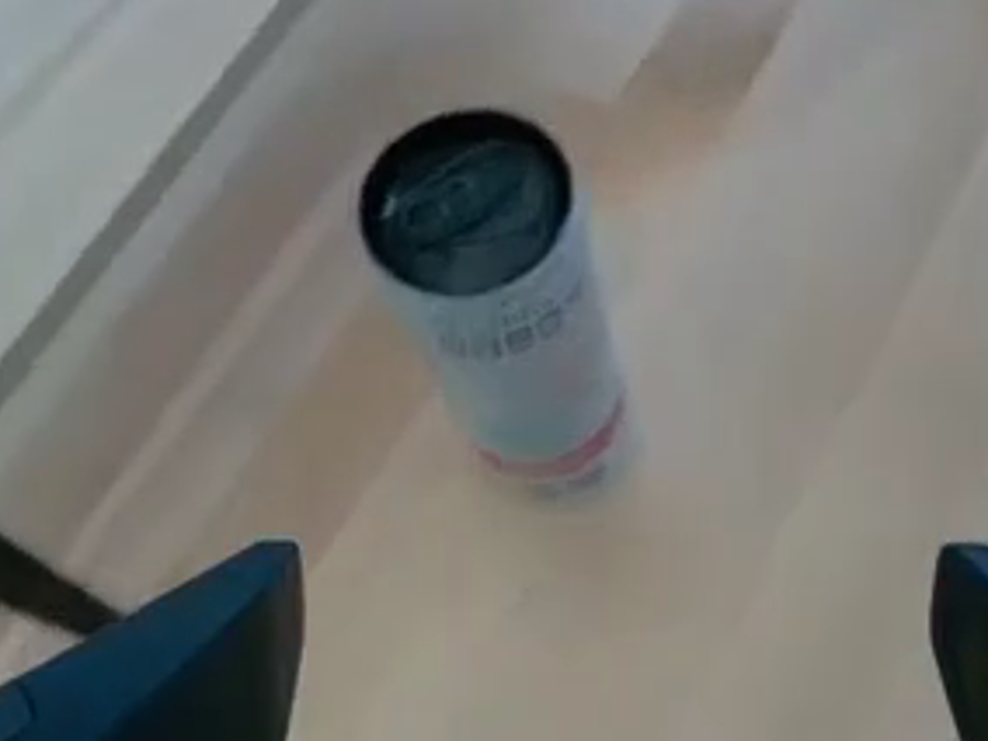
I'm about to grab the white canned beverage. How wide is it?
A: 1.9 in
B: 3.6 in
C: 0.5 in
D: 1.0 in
A
